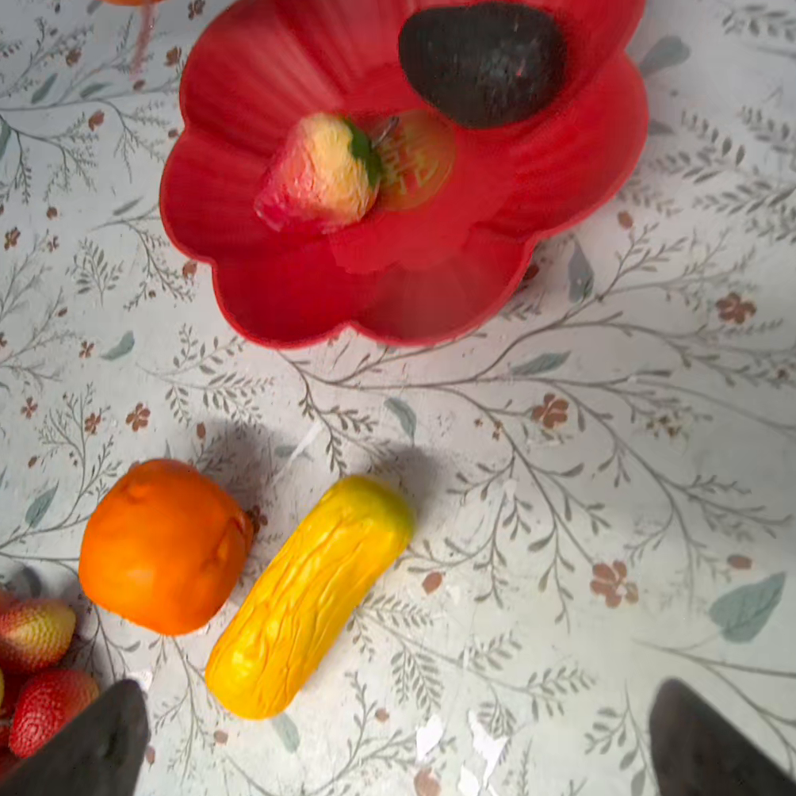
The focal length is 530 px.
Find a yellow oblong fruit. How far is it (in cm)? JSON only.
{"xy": [313, 597], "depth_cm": 22.9}
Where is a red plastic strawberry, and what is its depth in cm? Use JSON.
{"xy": [321, 173], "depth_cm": 26.4}
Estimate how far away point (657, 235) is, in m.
0.26
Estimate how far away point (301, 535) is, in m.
0.23
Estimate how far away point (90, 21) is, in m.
0.43
